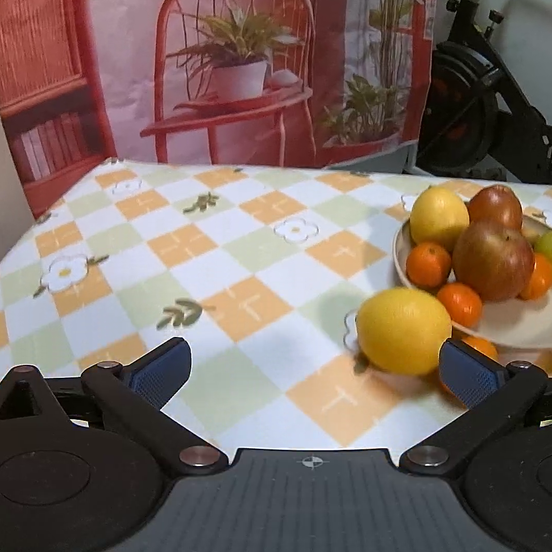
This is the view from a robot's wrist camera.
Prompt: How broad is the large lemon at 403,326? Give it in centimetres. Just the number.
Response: 6.0

